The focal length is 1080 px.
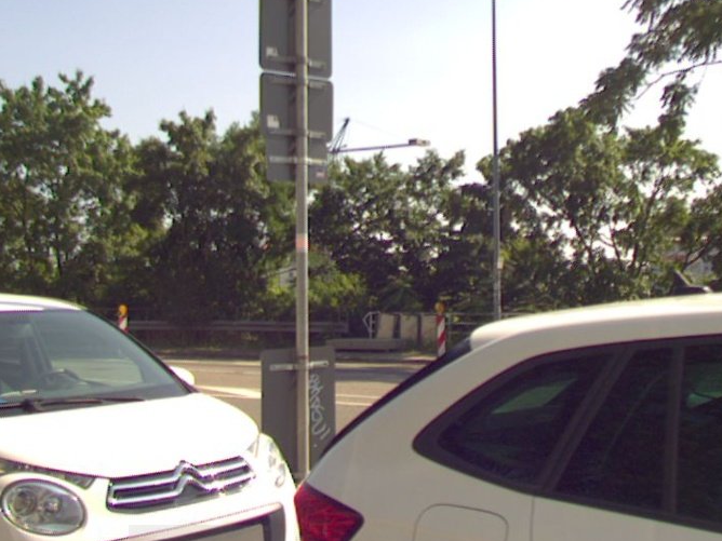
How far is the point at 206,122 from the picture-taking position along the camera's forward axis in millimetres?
35776

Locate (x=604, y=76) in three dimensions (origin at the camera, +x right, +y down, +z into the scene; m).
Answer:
(6.30, -4.89, 28.17)

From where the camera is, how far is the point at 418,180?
1303 inches

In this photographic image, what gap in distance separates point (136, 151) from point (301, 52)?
32296mm

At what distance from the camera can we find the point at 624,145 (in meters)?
35.2

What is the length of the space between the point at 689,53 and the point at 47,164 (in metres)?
25.3

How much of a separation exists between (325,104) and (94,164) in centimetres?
3833

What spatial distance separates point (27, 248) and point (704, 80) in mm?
27501

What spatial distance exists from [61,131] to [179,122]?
8257mm

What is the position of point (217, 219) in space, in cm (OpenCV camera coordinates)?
(-533, -185, 3996)

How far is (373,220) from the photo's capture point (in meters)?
33.2

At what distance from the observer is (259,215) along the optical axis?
36.6m

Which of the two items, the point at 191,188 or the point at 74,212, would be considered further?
the point at 74,212

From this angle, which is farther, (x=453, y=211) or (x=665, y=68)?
(x=453, y=211)

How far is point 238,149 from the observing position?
34820 millimetres

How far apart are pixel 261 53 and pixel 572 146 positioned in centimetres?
2858

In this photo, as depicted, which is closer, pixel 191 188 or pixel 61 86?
pixel 191 188

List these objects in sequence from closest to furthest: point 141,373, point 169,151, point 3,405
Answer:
1. point 141,373
2. point 3,405
3. point 169,151

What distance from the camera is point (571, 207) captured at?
31687 millimetres

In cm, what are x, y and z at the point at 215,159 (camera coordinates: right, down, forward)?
(-502, -373, 3714)

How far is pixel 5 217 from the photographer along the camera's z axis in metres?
42.9

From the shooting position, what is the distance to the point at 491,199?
110 feet

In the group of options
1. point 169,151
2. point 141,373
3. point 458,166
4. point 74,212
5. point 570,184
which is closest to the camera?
point 141,373
